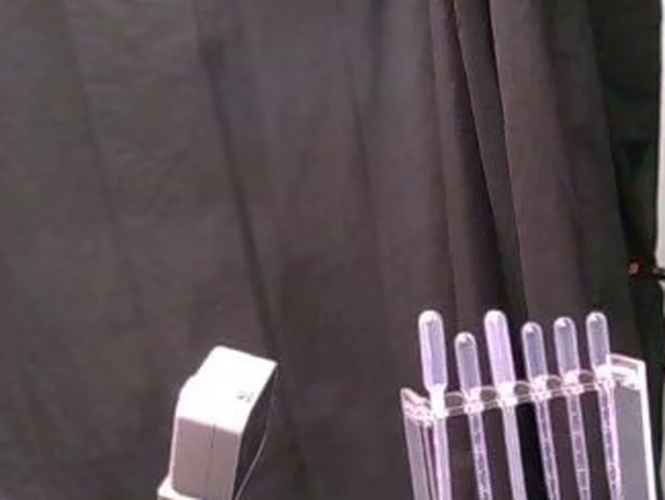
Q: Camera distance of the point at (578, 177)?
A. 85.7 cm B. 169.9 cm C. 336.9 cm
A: A. 85.7 cm
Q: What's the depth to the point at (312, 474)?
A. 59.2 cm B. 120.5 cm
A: B. 120.5 cm
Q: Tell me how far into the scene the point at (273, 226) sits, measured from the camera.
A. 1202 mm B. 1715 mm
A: A. 1202 mm
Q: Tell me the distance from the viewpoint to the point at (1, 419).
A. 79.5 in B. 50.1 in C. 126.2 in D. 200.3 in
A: B. 50.1 in
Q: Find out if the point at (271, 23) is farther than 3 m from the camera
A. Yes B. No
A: B. No
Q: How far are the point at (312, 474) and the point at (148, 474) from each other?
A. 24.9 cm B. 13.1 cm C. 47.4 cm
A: A. 24.9 cm
